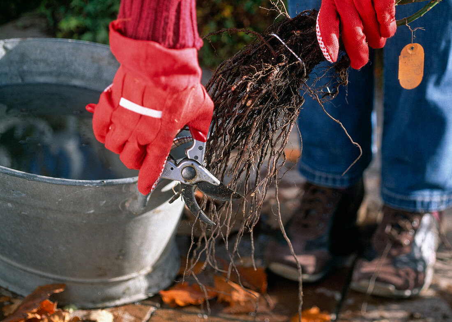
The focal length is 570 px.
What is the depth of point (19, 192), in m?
0.760
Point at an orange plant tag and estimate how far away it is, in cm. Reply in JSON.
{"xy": [411, 66], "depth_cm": 82.1}
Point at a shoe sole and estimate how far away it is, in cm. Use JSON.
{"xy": [391, 288], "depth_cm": 96.8}
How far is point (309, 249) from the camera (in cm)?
101.7
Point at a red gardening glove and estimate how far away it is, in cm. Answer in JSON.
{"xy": [150, 104], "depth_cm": 64.7}
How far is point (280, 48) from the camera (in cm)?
73.6
